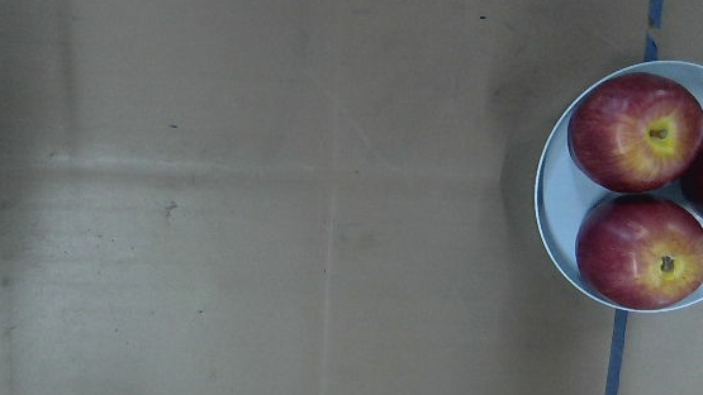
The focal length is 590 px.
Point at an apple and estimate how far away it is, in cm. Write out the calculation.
Pixel: (636, 128)
Endpoints: (635, 72), (635, 191)
Size in pixels = 191 - 72 = 119 px
True size ~ 7.7 cm
Depth = focal length * true size / size in pixels = 590 * 7.7 / 119 = 38.2 cm
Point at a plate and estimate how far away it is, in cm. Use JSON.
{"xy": [566, 194], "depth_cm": 43.5}
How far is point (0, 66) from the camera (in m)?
0.421
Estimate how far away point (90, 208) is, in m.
0.436
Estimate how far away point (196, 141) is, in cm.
43.1
